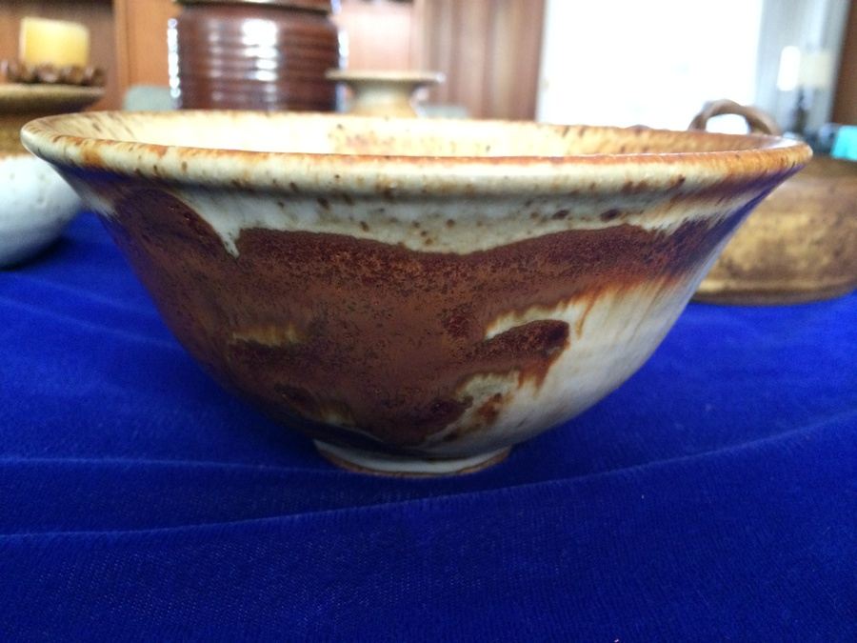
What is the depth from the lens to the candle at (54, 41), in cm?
70.0
